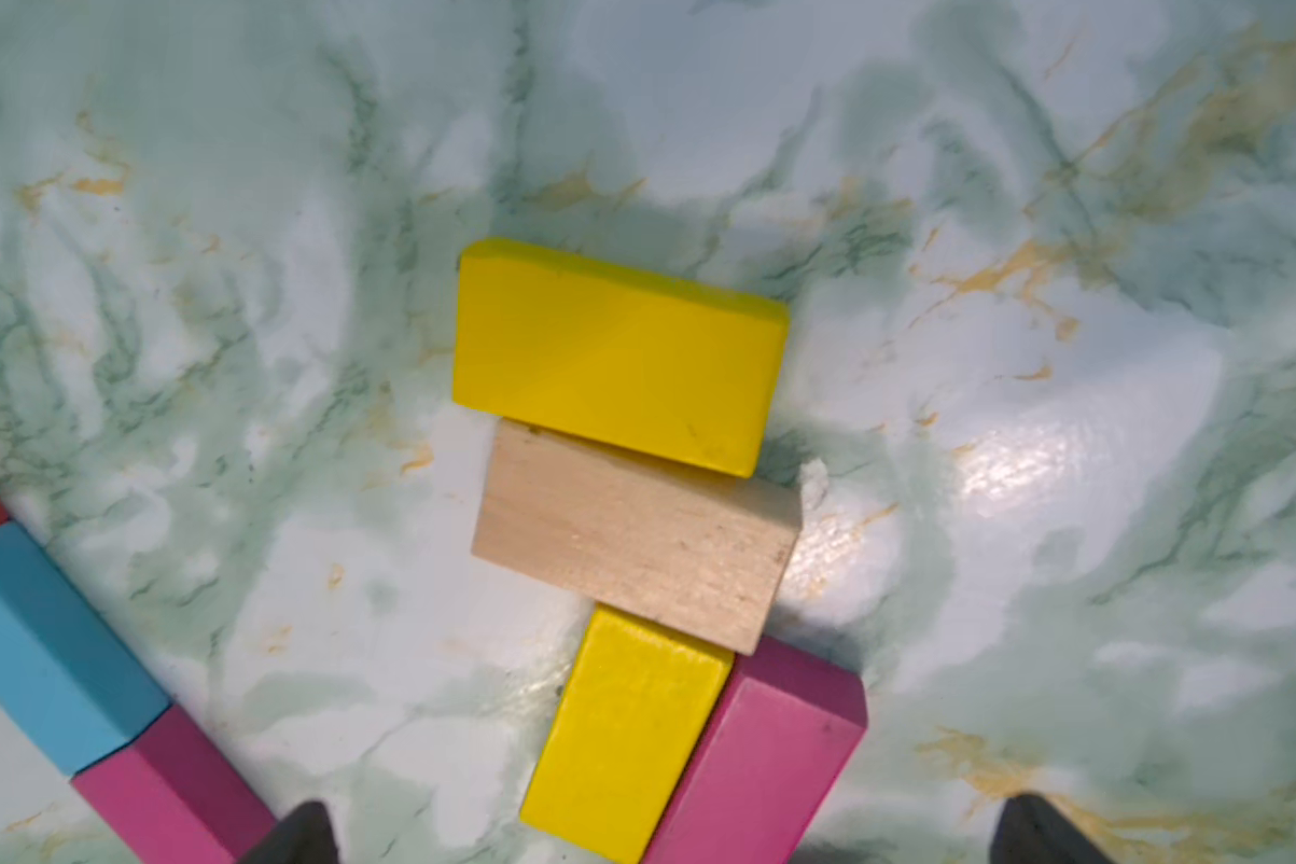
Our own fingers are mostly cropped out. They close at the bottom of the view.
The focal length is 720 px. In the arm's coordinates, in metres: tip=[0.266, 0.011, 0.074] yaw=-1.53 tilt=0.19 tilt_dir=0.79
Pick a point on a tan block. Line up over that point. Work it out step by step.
Tan block: at (659, 535)
Where the gripper would land: (684, 618)
Error right in the picture ≈ -0.005 m
Error up in the picture ≈ 0.017 m
Picture right, in the arm's axes = (cos(yaw), sin(yaw)) = (cos(-1.53), sin(-1.53)) = (0.041, -0.999)
Picture up, in the arm's axes = (-sin(yaw), cos(yaw)) = (0.999, 0.041)
Move = error right × picture right + error up × picture up = -0.005 × (0.041, -0.999) + 0.017 × (0.999, 0.041) = (0.017, 0.006) m
Goal = tip + move = (0.266, 0.011) + (0.017, 0.006) = (0.283, 0.017) m
Length of the move = √(0.017² + 0.006²) = 0.018 m
Already lined up (within 0.02 m)? 0.018 < 0.02, so yes
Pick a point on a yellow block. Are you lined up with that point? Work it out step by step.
Yellow block: at (596, 351)
Where the gripper would land: (684, 618)
Error right in the picture ≈ -0.017 m
Error up in the picture ≈ 0.051 m
Picture right, in the arm's axes = (cos(yaw), sin(yaw)) = (cos(-1.53), sin(-1.53)) = (0.041, -0.999)
Picture up, in the arm's axes = (-sin(yaw), cos(yaw)) = (0.999, 0.041)
Move = error right × picture right + error up × picture up = -0.017 × (0.041, -0.999) + 0.051 × (0.999, 0.041) = (0.050, 0.019) m
Goal = tip + move = (0.266, 0.011) + (0.050, 0.019) = (0.316, 0.030) m
Length of the move = √(0.050² + 0.019²) = 0.053 m
Lined up (within 0.02 m)? 0.053 ≥ 0.02, so no
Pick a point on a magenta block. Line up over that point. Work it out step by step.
Magenta block: at (782, 733)
Where the gripper would land: (684, 618)
Error right in the picture ≈ 0.020 m
Error up in the picture ≈ -0.023 m
Picture right, in the arm's axes = (cos(yaw), sin(yaw)) = (cos(-1.53), sin(-1.53)) = (0.041, -0.999)
Picture up, in the arm's axes = (-sin(yaw), cos(yaw)) = (0.999, 0.041)
Move = error right × picture right + error up × picture up = 0.020 × (0.041, -0.999) + (-0.023) × (0.999, 0.041) = (-0.022, -0.021) m
Goal = tip + move = (0.266, 0.011) + (-0.022, -0.021) = (0.244, -0.010) m
Length of the move = √((-0.022)² + (-0.021)²) = 0.030 m
Already lined up (within 0.02 m)? 0.030 ≥ 0.02, so no
